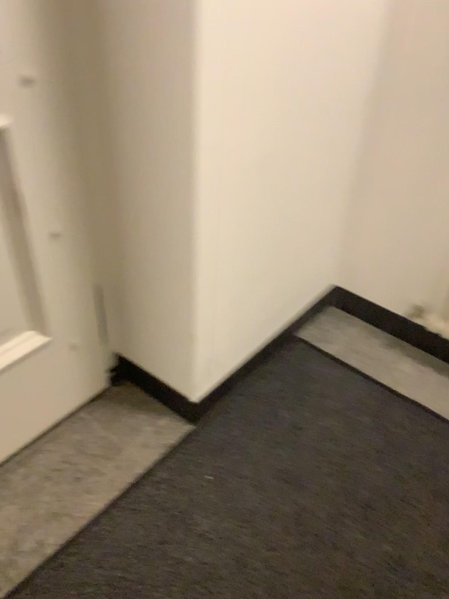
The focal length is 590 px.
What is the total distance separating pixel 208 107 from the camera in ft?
3.93

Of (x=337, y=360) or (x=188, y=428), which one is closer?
(x=188, y=428)

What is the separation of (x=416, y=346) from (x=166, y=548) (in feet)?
3.52

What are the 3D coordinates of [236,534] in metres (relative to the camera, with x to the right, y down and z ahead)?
(0.03, 0.58, 1.46)

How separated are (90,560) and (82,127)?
101 centimetres

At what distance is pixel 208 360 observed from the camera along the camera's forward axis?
167cm

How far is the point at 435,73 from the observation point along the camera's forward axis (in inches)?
61.4

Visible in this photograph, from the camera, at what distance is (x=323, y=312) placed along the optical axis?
214 centimetres

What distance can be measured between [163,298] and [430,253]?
2.81ft

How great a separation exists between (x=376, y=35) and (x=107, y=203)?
856 millimetres

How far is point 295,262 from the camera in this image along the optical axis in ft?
6.03

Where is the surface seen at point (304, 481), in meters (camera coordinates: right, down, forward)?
(0.21, 0.49, 1.59)

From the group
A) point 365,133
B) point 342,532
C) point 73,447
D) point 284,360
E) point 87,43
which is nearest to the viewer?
point 87,43

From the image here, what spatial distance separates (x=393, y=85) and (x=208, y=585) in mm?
1390

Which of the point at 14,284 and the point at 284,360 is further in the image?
the point at 284,360

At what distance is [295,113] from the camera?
57.6 inches

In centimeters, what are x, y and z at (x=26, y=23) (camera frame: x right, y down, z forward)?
(-37, -51, 111)

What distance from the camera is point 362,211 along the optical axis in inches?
75.5

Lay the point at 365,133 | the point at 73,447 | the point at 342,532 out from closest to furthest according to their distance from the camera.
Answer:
the point at 342,532, the point at 73,447, the point at 365,133

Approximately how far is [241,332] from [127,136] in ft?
2.28

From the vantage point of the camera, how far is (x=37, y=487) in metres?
1.56

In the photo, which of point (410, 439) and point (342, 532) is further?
point (410, 439)

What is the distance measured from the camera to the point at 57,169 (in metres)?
1.32
